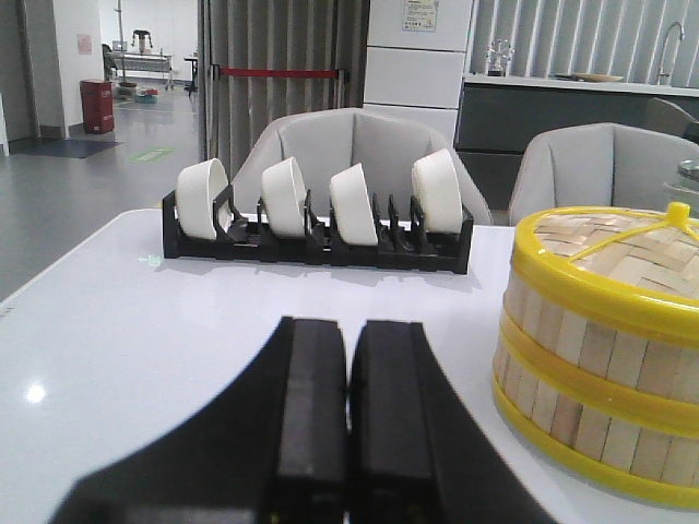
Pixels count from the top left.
[request] I'd like to know the distance between the surface at [571, 459] and the surface at [332, 221]. Use a full sentence.
[reply] The actual distance between the surface at [571, 459] and the surface at [332, 221] is close to 43.1 centimeters.
[request] Next, the distance between the surface at [448, 476] and the surface at [151, 309]. Use a full sentence.
[reply] The distance from the surface at [448, 476] to the surface at [151, 309] is 54.1 centimeters.
[request] Tell me the distance from the viewpoint to the surface at [448, 476]. Use a full sentence.
[reply] The camera is separated from the surface at [448, 476] by 7.4 centimeters.
[request] how far away is the surface at [404, 416] from the camera in this shot
Use a full sentence.
[reply] The distance between the lens and the surface at [404, 416] is 8.5 centimeters.
